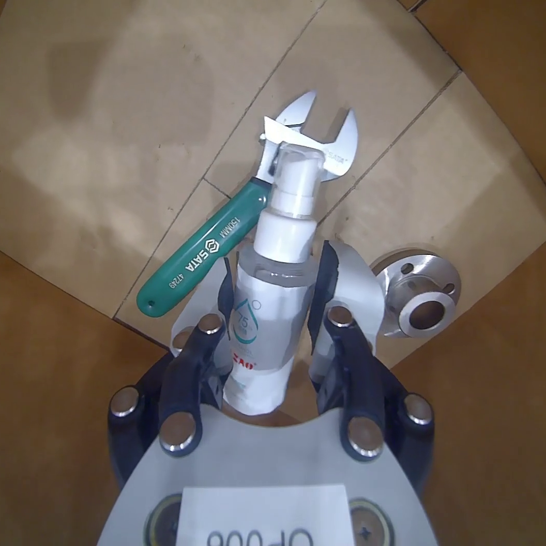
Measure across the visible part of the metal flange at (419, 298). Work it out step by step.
Real size ≈ 4.9 cm
Endpoints: (412, 248), (425, 337)
Size in pixels = √((425 - 412)² + (337 - 248)²) = 90 px
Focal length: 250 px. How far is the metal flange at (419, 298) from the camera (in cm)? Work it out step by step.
Depth = focal length × real size / size in pixels = 250 × 4.9 / 90 = 13.6 cm
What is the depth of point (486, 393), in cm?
11.8
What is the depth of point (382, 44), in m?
0.095
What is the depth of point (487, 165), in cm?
11.4
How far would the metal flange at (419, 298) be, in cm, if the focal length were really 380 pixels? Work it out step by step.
Depth = focal length × real size / size in pixels = 380 × 4.9 / 90 = 20.7 cm
